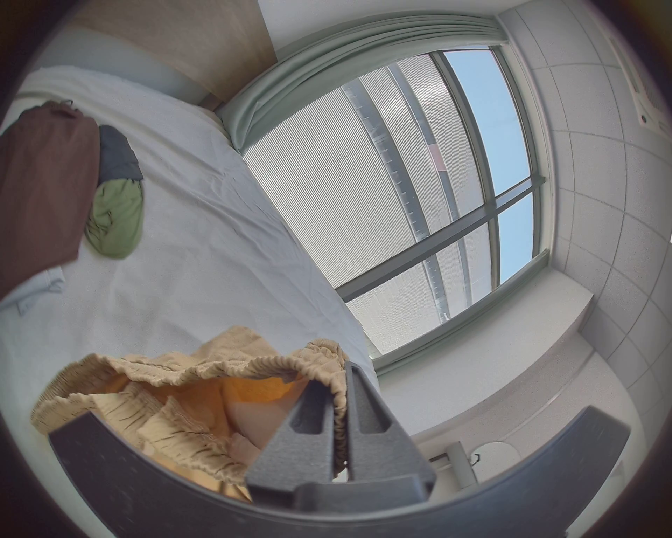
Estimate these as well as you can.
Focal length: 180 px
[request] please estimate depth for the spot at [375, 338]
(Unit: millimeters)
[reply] 1794 mm
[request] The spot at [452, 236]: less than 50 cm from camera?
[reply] nope
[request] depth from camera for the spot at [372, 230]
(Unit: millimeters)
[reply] 1370 mm
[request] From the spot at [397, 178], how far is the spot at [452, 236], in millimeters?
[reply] 669 mm
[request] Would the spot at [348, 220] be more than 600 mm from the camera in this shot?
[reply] yep
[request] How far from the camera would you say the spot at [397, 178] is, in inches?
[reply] 46.7 in
